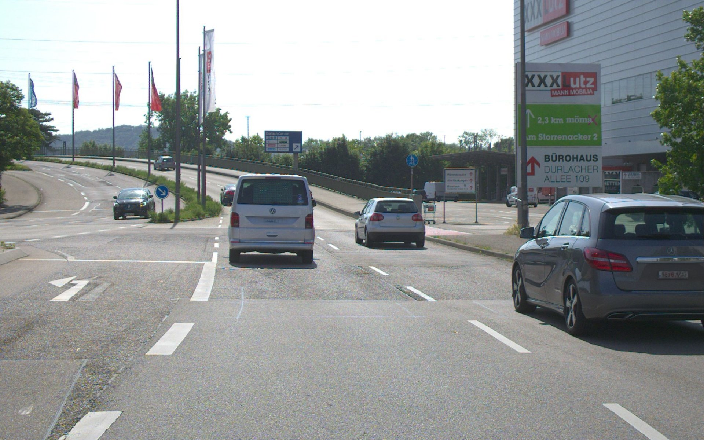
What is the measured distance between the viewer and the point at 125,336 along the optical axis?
12.9 metres

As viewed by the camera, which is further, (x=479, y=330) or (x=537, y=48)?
(x=537, y=48)

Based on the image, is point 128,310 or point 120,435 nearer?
point 120,435

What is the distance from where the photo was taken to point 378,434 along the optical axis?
7823 millimetres

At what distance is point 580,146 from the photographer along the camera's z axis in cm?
4310

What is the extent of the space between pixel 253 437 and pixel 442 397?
1.98m

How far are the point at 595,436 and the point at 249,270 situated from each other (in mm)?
15906

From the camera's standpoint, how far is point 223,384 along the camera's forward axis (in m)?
9.75

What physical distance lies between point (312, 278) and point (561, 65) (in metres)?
23.6

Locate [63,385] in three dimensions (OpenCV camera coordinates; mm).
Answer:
(-2211, 1307, 9716)

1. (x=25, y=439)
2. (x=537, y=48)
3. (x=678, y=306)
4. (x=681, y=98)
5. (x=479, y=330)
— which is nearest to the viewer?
(x=25, y=439)

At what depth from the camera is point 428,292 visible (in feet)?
62.2

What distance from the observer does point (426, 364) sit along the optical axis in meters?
10.9

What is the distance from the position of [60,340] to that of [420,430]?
5.53 metres

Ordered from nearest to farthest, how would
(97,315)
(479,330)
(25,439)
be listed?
(25,439), (479,330), (97,315)

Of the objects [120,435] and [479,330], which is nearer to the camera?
[120,435]

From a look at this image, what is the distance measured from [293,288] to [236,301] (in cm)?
231

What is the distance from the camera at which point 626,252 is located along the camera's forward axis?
40.9 ft

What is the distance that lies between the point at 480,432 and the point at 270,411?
1.58 metres

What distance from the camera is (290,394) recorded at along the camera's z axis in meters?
9.41

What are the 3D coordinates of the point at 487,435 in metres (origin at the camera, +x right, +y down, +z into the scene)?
(0.85, 1.36, 7.82)

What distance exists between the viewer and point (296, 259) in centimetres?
2748

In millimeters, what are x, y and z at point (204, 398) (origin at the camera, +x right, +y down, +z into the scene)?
(-1056, 1320, 9115)
